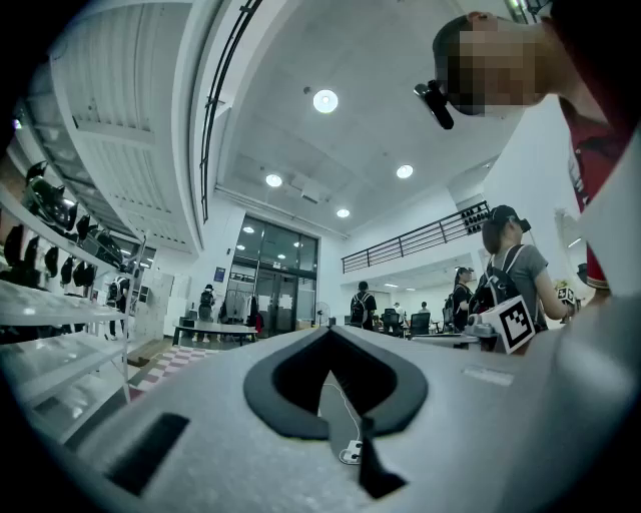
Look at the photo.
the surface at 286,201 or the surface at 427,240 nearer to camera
surface at 427,240
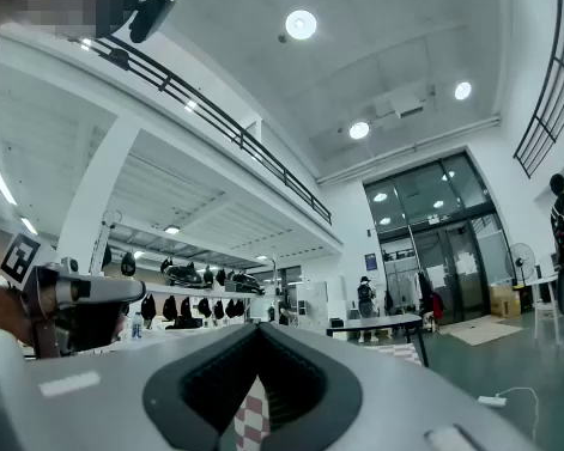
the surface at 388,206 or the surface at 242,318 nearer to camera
surface at 242,318
